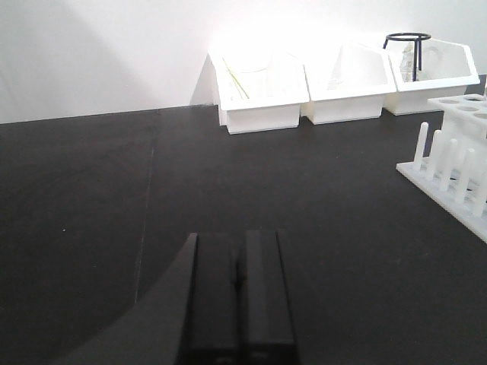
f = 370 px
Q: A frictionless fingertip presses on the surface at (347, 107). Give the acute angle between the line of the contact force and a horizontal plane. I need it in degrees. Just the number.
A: 13
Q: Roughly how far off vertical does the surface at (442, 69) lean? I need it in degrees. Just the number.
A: 5
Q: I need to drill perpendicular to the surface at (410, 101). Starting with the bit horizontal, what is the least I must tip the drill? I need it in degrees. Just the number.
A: 15
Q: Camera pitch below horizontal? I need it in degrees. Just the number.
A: 29
